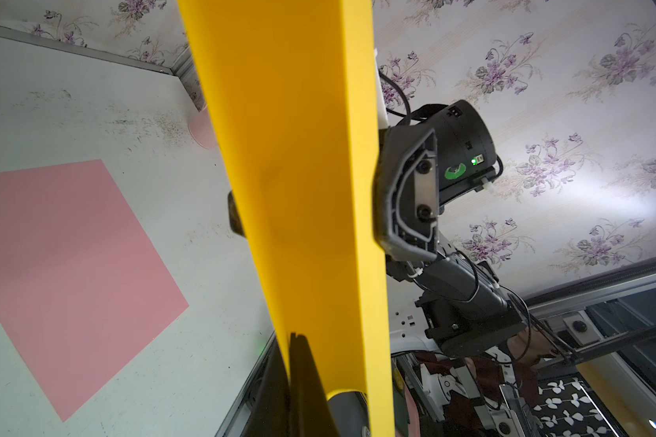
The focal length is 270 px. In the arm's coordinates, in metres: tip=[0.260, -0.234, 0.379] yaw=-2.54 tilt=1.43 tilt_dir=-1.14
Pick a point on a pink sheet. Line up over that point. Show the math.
Pink sheet: pixel (49, 266)
Where the gripper would land: below the picture
Error right in the picture ≈ -0.055 m
Error up in the picture ≈ 0.175 m
Picture right, in the arm's axes = (cos(yaw), sin(yaw)) = (cos(-2.54), sin(-2.54)) = (-0.824, -0.566)
Picture up, in the arm's axes = (-sin(yaw), cos(yaw)) = (0.566, -0.824)
Move = error right · picture right + error up · picture up = -0.055 · (-0.824, -0.566) + 0.175 · (0.566, -0.824) = (0.144, -0.113) m
Goal = tip + move = (0.260, -0.234) + (0.144, -0.113) = (0.404, -0.347) m
Length of the move = √(0.144² + (-0.113)²) = 0.183 m
Lined up to begin with (within 0.02 m)? 0.183 ≥ 0.02, so no
